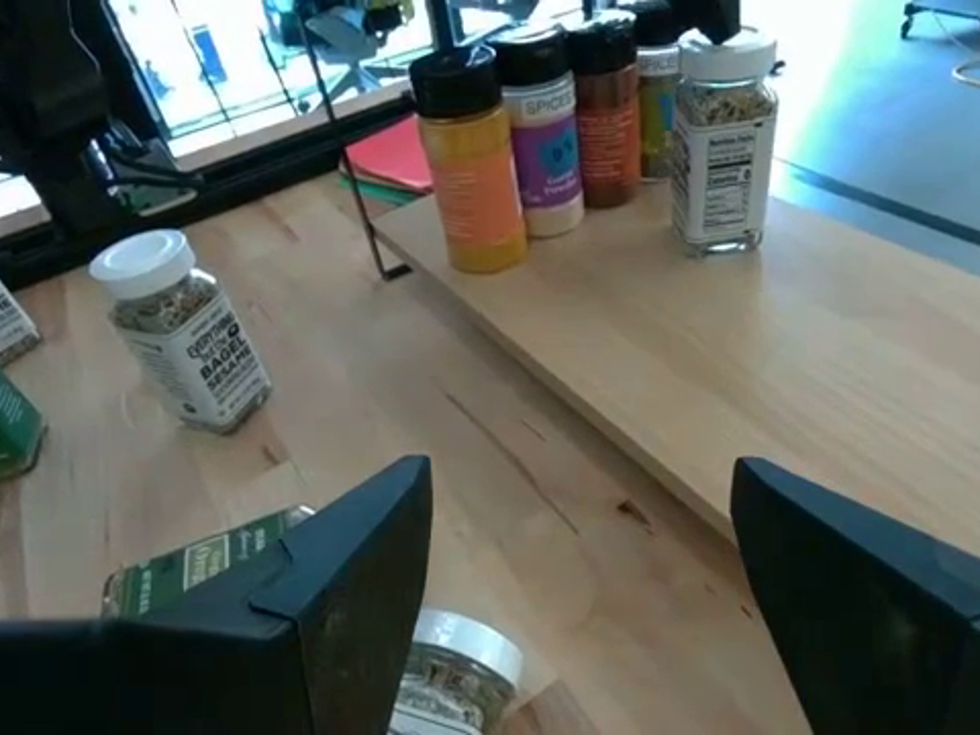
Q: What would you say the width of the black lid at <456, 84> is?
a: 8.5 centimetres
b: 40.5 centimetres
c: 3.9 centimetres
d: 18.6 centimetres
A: c
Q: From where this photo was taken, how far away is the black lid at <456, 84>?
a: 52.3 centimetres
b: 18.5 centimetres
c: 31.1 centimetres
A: c
